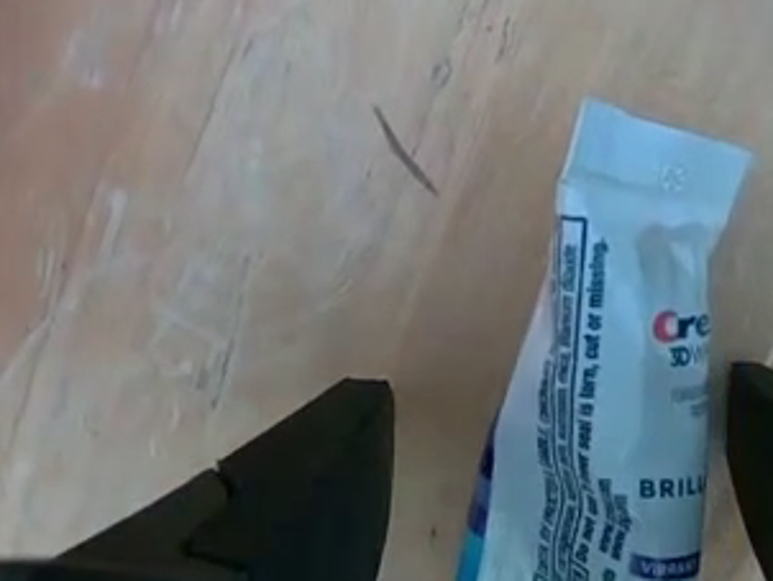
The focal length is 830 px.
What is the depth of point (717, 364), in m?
0.099
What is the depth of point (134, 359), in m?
0.105
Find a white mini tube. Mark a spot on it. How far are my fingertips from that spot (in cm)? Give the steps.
Where the fingertips would meet: at (559, 393), depth ≈ 11.0 cm
White mini tube: at (602, 423), depth ≈ 9.2 cm
Ahead = object depth − fingertip depth = 9.2 − 11.0 = -1.8 cm
Right of the fingertips ≈ 0.3 cm
Down from the fingertips ≈ 0.0 cm
Distance = √(ahead² + right² + down²) = √((-1.8)² + 0.3² + 0.0²) = 1.8 cm
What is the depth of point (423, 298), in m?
0.101
